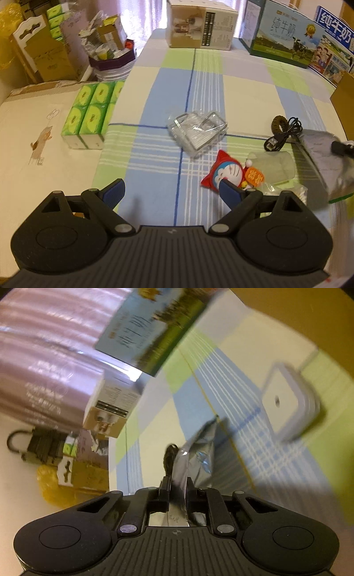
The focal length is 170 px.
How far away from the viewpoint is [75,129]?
479 millimetres

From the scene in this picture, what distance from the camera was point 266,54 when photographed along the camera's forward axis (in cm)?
40.8

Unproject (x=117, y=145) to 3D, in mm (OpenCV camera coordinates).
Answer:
(-86, 7, 247)

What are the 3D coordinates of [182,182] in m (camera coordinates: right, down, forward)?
(0.013, 0.055, 0.219)

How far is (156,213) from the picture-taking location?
0.635 ft

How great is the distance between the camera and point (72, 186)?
46.7 cm

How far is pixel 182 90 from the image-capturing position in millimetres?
317

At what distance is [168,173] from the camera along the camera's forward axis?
0.225 meters

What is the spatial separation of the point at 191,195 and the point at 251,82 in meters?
0.297

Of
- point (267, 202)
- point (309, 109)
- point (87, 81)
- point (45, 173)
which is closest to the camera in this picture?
point (267, 202)

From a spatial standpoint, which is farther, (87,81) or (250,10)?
(87,81)

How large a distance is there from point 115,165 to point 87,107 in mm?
405

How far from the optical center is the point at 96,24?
27.31 inches

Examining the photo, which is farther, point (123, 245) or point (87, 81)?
point (87, 81)

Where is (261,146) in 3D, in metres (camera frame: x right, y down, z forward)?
(0.151, 0.008, 0.252)

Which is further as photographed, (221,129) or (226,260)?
(221,129)

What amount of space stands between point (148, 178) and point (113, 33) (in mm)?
844

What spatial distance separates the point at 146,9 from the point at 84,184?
134.4 cm

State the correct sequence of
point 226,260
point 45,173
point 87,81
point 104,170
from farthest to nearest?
point 87,81 → point 45,173 → point 104,170 → point 226,260

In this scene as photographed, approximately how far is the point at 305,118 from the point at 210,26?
0.335 meters

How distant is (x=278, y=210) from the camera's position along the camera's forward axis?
0.213 feet

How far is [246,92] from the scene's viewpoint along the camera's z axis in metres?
0.322

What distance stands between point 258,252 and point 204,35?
1.543 ft
